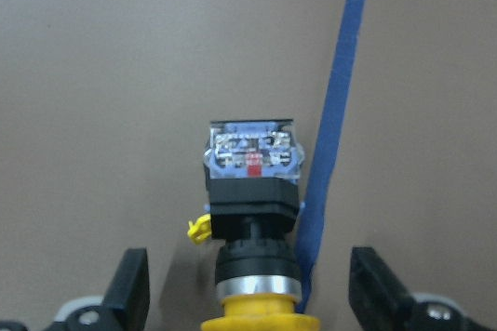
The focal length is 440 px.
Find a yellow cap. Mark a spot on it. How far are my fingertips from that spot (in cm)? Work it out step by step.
Where the fingertips would meet: pixel (249, 268), depth ~ 15.9 cm
Yellow cap: pixel (259, 318), depth ~ 13.0 cm
Ahead = object depth - fingertip depth = 13.0 - 15.9 = -2.9 cm
Right of the fingertips ~ 0.1 cm
Down from the fingertips ~ 0.8 cm
Distance = sqrt(ahead**2 + right**2 + down**2) = sqrt((-2.9)**2 + 0.1**2 + 0.8**2) = 3.0 cm
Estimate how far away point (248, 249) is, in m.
0.143
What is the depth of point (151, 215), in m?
0.179
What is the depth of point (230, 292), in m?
0.139
